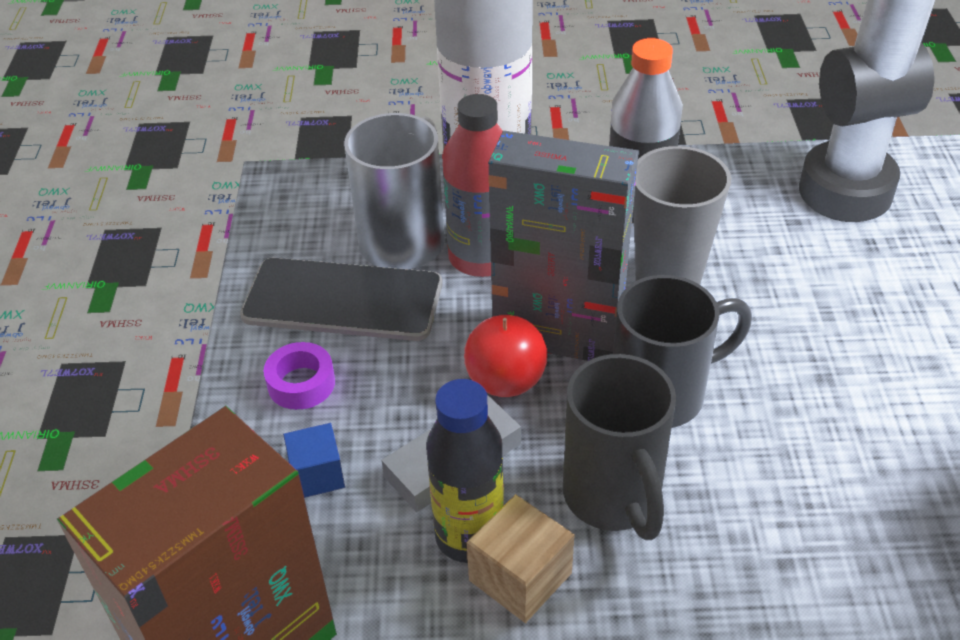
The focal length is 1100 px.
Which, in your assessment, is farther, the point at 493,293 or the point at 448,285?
the point at 448,285

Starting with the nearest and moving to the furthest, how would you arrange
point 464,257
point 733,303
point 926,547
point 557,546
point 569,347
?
point 557,546 → point 926,547 → point 733,303 → point 569,347 → point 464,257

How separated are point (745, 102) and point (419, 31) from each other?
2.880ft

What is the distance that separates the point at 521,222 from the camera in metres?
0.755

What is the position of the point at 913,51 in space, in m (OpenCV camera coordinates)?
(0.330, -0.204, 0.837)

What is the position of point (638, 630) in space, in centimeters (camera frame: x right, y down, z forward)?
(9.8, 19.1, 67.8)

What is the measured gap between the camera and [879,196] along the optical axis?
917 mm

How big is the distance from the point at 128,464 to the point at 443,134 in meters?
1.240

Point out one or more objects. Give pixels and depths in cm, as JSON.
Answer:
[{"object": "cube", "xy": [520, 557], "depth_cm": 66.2}]

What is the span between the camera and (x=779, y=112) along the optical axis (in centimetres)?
262.3

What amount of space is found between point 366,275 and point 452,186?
0.109 metres

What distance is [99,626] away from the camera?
67.61 inches

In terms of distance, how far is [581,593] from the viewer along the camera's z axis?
697 millimetres

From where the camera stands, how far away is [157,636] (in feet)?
1.790

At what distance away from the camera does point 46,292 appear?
2251 millimetres

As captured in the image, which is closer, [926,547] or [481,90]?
[926,547]

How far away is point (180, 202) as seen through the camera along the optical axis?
244.4 centimetres

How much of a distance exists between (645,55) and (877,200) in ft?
0.814
